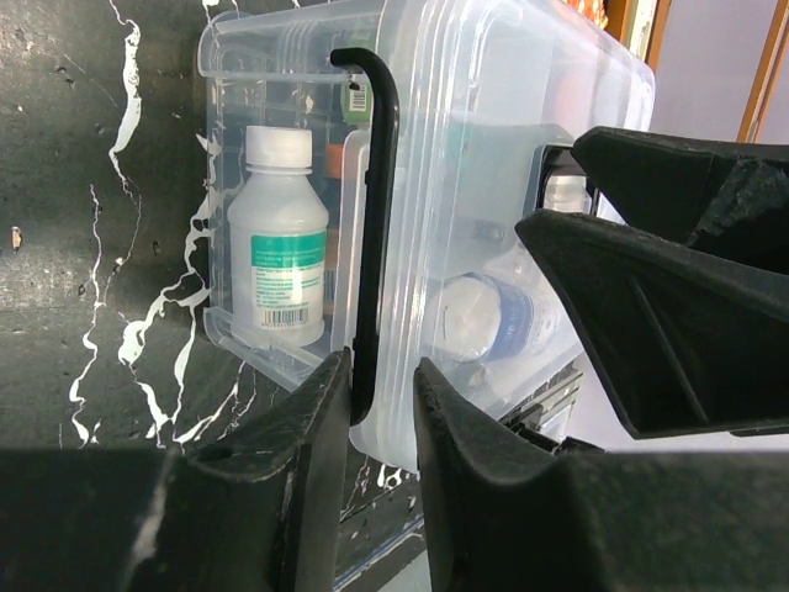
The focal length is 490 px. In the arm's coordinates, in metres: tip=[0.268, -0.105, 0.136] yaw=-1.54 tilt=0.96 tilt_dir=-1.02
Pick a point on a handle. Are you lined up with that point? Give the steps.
Handle: pixel (358, 61)
Going straight down, the gripper lands at: (376, 359)
Error right in the picture ≈ 0.003 m
Error up in the picture ≈ 0.083 m
Picture right, in the arm's axes = (cos(yaw), sin(yaw)) = (cos(-1.54), sin(-1.54)) = (0.031, -1.000)
Picture up, in the arm's axes = (-sin(yaw), cos(yaw)) = (1.000, 0.031)
Move = error right × picture right + error up × picture up = 0.003 × (0.031, -1.000) + 0.083 × (1.000, 0.031) = (0.083, 0.000) m
Goal = tip + move = (0.268, -0.105) + (0.083, 0.000) = (0.351, -0.105) m
Distance to move = √(0.083² + 0.000²) = 0.083 m
Lined up (within 0.02 m)? 0.083 ≥ 0.02, so no
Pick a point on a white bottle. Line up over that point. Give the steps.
White bottle: pixel (277, 216)
Going straight down, the gripper lands at: (376, 359)
Error right in the picture ≈ 0.030 m, ignoring height (the point only appears left of the landing spot because of the viewpoint)
Error up in the picture ≈ 0.024 m
Picture right, in the arm's axes = (cos(yaw), sin(yaw)) = (cos(-1.54), sin(-1.54)) = (0.031, -1.000)
Picture up, in the arm's axes = (-sin(yaw), cos(yaw)) = (1.000, 0.031)
Move = error right × picture right + error up × picture up = 0.030 × (0.031, -1.000) + 0.024 × (1.000, 0.031) = (0.025, -0.029) m
Goal = tip + move = (0.268, -0.105) + (0.025, -0.029) = (0.293, -0.134) m
Distance to move = √(0.025² + (-0.029)²) = 0.038 m
Already lined up (within 0.02 m)? 0.038 ≥ 0.02, so no
